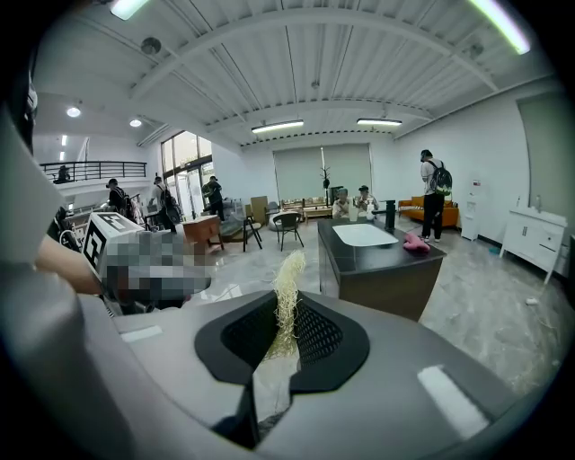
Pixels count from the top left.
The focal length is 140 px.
[request] Tell me if point [216, 269] is nearer to the camera than 4 m.
A. No B. Yes
[reply] B. Yes
[request] Compute the depth of point [366, 268] in camera coordinates.
A. 0.20 m B. 0.10 m C. 0.42 m
[reply] C. 0.42 m
[request] Tell me the distance from the camera to point [230, 185].
A. 9.30 m B. 17.61 m C. 2.60 m D. 4.91 m
[reply] D. 4.91 m
